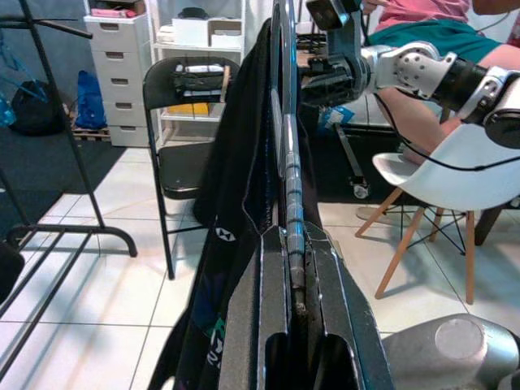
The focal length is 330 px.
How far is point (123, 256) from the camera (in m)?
1.225
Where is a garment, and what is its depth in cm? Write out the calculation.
Location: (450, 36)
Endpoints: (388, 28), (496, 47)
Size in the image = √((496 − 388)² + (47 − 28)²) = 110 px
Real size ≈ 32.6 cm
Depth = focal length × real size ÷ size in the image = 330 × 32.6 ÷ 110 = 97.8 cm
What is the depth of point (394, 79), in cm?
40.6
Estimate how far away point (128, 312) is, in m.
1.036
